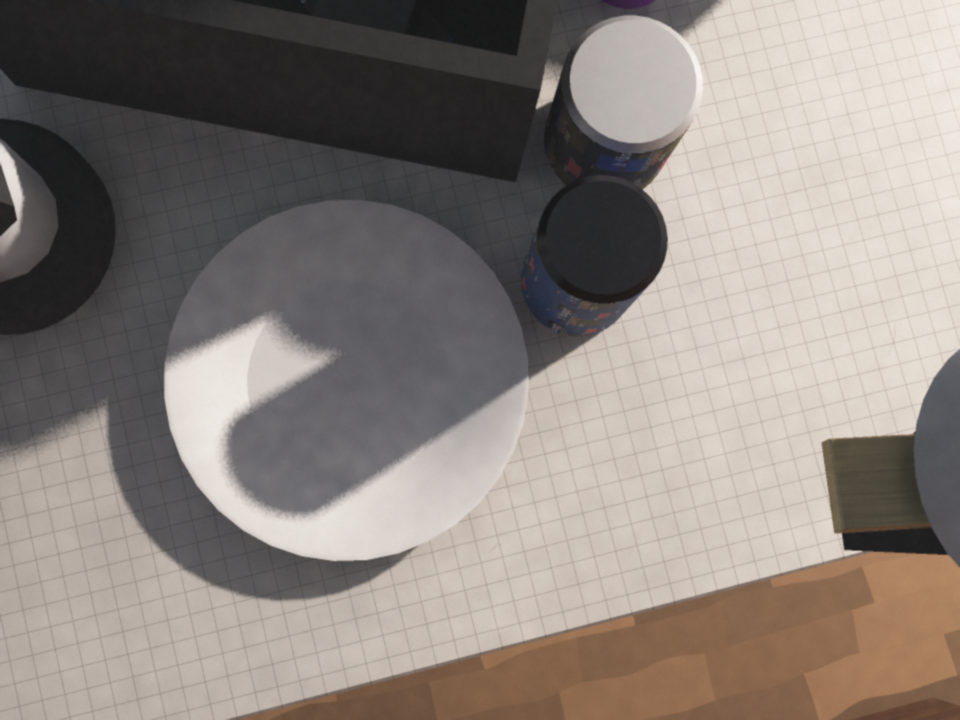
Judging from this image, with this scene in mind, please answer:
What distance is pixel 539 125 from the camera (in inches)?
32.15

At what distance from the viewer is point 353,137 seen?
0.781 metres

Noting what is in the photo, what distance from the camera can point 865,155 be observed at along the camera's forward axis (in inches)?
32.40

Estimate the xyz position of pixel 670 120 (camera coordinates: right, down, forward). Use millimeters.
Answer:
(98, -124, 706)

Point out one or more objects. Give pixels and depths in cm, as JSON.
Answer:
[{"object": "plate", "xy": [346, 380], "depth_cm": 78.8}]

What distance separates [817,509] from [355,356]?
0.282 m

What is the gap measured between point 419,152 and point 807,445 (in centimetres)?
28.2

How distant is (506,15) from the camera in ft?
2.695

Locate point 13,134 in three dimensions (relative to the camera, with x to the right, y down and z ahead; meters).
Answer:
(-0.261, -0.126, 0.767)

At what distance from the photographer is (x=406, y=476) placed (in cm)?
78.0

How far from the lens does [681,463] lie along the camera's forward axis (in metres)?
0.794

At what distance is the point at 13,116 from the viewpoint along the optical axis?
0.803 m

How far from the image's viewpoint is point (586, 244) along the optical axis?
26.91 inches

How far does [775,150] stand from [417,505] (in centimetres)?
30.1

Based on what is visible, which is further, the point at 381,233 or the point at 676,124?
the point at 381,233

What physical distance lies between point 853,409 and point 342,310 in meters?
0.304

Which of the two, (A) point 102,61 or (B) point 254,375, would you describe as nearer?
(A) point 102,61

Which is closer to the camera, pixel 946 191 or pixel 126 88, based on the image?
pixel 126 88
